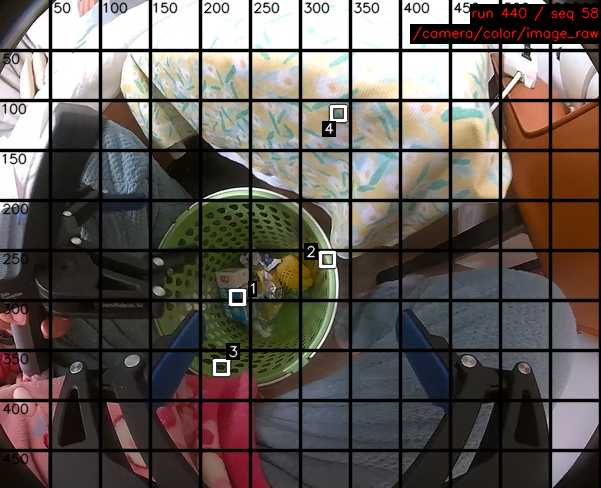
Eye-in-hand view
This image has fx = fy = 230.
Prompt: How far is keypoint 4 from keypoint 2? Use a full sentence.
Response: In the real scene, keypoint 4 and keypoint 2 are separated by 17.9 centimeters, point to point.

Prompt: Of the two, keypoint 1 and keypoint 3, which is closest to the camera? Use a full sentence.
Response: Looking at keypoint 1 and keypoint 3, the camera sits closer to keypoint 3.

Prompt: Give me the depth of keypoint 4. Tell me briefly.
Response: Keypoint 4 lies at roughly 12.7 centimeters from the camera.

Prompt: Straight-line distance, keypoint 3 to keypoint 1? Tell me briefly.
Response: The distance of keypoint 3 from keypoint 1 is about 16.7 centimeters.

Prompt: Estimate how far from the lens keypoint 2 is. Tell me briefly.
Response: The photo places keypoint 2 at a depth of 27.6 centimeters.

